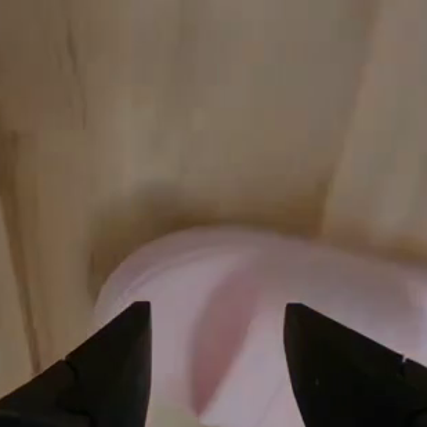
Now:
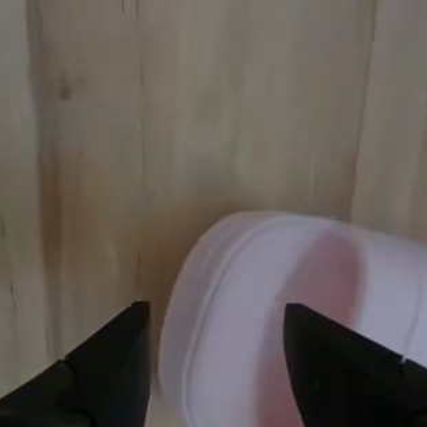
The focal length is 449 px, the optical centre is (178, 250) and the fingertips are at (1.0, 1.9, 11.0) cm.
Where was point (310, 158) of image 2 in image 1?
[271, 179]
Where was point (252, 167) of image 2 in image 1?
[203, 189]
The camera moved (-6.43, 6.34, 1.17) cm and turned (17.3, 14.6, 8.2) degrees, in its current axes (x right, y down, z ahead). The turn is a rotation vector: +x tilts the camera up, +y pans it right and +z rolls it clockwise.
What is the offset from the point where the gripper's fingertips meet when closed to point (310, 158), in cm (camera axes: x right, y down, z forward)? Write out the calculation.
Same point in image 1: (271, 179)
Lens distortion: small
With the camera's turn undone = (271, 179) rotated by (-17.3, -14.6, -8.2) degrees = (154, 312)
Shift in x = 154 - 310 = -156 px
Pixels from centre = 154 - 178 = -24 px
Depth = (focal length * move right - pixels from centre * move ahead) / shift = (449 * (-6.43) - (-24) * 1.17) / (-156) = (-2887.07 - (-28.08)) / (-156) = -2858.99 / (-156) = 18.3 cm
Right of the camera = (x - centre x) * depth / focal length = (310 - 178) * 18.3 / 449 = 5.4 cm
Down from the camera = (y - centre y) * depth / focal length = (158 - 250) * 18.3 / 449 = -3.7 cm
Offset = (right, down, depth) - fingertips = (5.4, -3.7, 18.3) - (1.0, 1.9, 11.0) = (4.4, -5.6, 7.3) cm
Would closing now pinch that exact spot? no
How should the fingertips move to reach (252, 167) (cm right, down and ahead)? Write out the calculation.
Same point in image 1: (203, 189)
Lens distortion: small
With the camera's turn undone = (203, 189) rotated by (-17.3, -14.6, -8.2) degrees = (87, 332)
Shift in x = 87 - 252 = -165 px
Pixels from centre = 87 - 178 = -91 px
Depth = (focal length * move right - pixels from centre * move ahead) / shift = (449 * (-6.43) - (-91) * 1.17) / (-165) = (-2887.07 - (-106.47)) / (-165) = -2780.6 / (-165) = 16.9 cm
Right of the camera = (x - centre x) * depth / focal length = (252 - 178) * 16.9 / 449 = 2.8 cm
Down from the camera = (y - centre y) * depth / focal length = (167 - 250) * 16.9 / 449 = -3.1 cm
Offset = (right, down, depth) - fingertips = (2.8, -3.1, 16.9) - (1.0, 1.9, 11.0) = (1.8, -5.0, 5.9) cm
Would closing now pinch that exact spot? no
